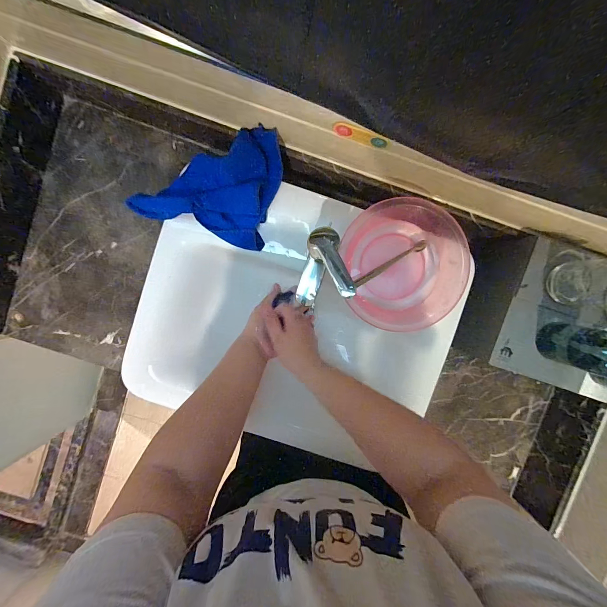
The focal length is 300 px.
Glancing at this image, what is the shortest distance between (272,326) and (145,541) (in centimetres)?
29.1

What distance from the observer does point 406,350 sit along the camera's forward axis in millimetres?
581

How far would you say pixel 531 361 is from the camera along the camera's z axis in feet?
1.717

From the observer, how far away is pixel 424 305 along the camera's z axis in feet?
1.708

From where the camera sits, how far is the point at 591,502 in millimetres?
554

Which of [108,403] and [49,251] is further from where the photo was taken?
[108,403]

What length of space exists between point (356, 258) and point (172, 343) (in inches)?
14.97

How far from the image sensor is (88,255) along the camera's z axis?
633 mm

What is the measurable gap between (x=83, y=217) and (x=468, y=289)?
2.533 ft

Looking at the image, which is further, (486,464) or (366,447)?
(486,464)

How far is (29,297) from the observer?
641 mm

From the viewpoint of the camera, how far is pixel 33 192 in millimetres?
606

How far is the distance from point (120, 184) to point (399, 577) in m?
0.744

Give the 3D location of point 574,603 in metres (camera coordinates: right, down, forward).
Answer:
(0.174, 0.192, 0.193)

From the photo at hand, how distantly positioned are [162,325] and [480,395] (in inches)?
26.80

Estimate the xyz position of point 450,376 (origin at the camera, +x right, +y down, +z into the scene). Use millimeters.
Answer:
(333, 165, 677)

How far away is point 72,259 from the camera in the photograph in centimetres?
63.4

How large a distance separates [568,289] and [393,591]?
528 millimetres

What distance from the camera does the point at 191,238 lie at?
52.5 centimetres

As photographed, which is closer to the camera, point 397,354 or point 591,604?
point 591,604

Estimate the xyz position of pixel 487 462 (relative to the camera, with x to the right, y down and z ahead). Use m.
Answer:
(0.422, 0.363, 0.687)

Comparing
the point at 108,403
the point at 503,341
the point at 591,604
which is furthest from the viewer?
the point at 108,403

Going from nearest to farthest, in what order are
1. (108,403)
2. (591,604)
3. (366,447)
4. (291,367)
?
(591,604) < (366,447) < (291,367) < (108,403)
